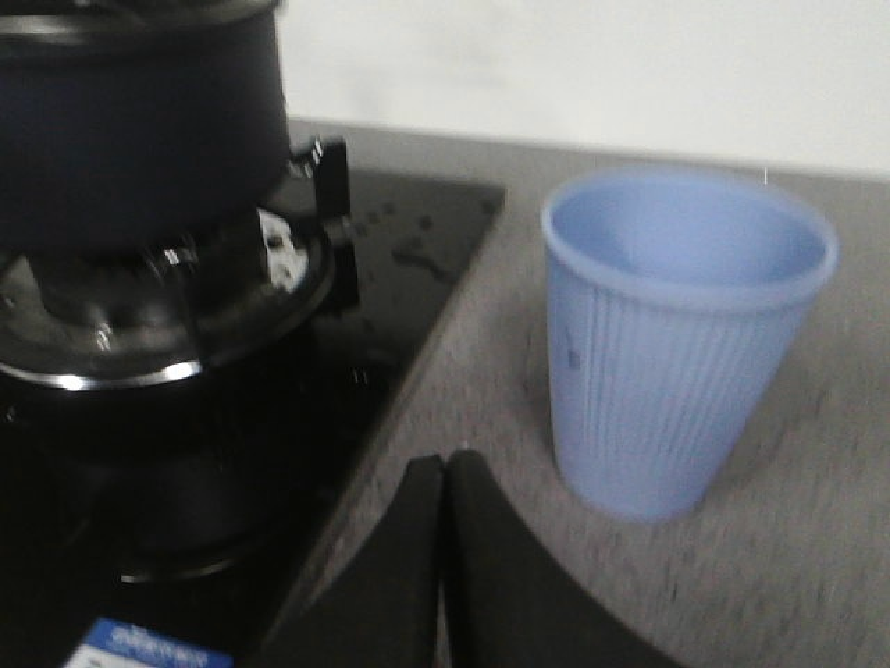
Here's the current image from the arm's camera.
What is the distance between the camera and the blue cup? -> about 7.2in
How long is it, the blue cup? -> about 4.6in
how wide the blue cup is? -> about 3.0in
